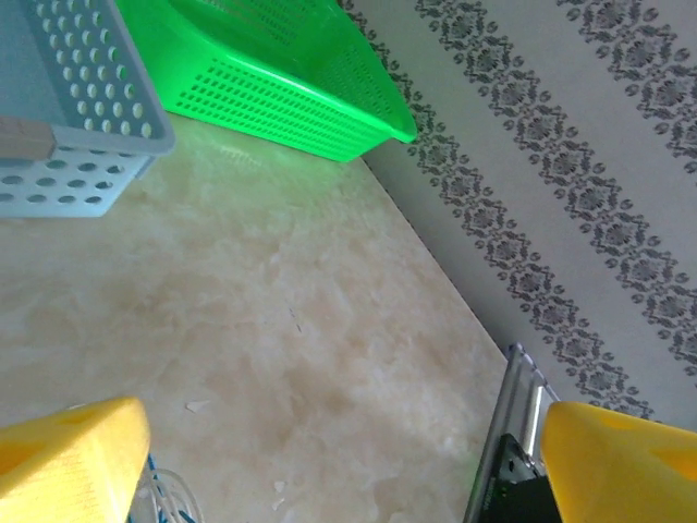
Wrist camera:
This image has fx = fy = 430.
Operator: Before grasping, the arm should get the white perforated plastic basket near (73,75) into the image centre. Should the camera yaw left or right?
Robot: left
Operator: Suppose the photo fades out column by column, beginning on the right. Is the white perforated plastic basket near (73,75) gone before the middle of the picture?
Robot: no
